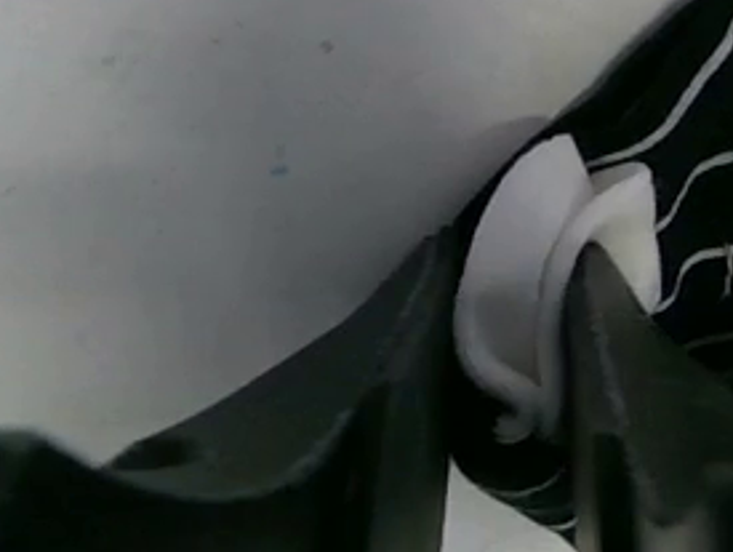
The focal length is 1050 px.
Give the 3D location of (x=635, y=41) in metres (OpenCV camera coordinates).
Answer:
(0.039, -0.034, 0.147)

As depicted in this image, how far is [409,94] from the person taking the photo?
0.14 m

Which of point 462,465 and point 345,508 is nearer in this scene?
point 345,508

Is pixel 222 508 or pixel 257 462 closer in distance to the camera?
pixel 222 508

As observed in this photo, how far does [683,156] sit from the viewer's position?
149 mm

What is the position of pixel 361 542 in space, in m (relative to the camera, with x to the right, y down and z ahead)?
(0.000, 0.021, 0.088)

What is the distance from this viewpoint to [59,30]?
11.8 centimetres

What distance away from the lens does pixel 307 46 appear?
129 mm

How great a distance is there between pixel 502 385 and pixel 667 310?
0.132ft

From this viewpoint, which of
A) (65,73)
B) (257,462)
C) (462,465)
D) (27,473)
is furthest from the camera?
(462,465)

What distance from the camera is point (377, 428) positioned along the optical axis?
3.69 inches

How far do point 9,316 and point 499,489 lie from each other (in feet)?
0.22

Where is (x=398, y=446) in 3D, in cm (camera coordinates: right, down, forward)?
(0.4, 1.6, 10.6)

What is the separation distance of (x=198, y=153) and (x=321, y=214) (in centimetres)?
1.9

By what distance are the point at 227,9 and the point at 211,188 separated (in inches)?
0.92

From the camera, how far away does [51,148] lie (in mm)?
125

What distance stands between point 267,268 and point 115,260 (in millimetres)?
20

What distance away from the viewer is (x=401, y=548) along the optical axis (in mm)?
109

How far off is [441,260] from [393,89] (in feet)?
0.08

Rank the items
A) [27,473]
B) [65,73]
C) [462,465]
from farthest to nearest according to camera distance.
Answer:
1. [462,465]
2. [65,73]
3. [27,473]

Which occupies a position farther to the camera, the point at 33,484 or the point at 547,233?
the point at 547,233

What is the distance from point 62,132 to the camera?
0.407 ft

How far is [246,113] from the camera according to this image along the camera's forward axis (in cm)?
13.1
